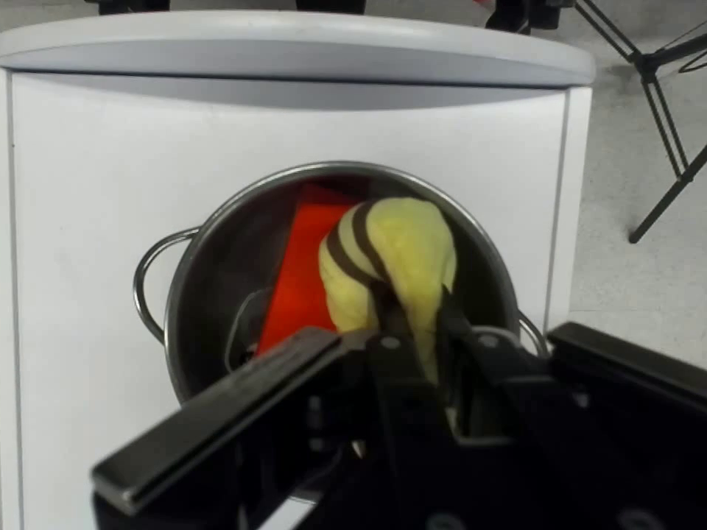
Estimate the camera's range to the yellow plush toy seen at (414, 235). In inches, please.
6.6 inches
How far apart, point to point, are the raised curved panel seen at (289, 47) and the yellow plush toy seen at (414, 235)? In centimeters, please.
8.3 centimeters
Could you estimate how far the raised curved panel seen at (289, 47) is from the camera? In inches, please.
7.5 inches
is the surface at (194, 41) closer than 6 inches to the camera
no
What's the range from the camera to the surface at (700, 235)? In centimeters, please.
105.5 centimeters
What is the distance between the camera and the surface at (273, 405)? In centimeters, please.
10.3 centimeters
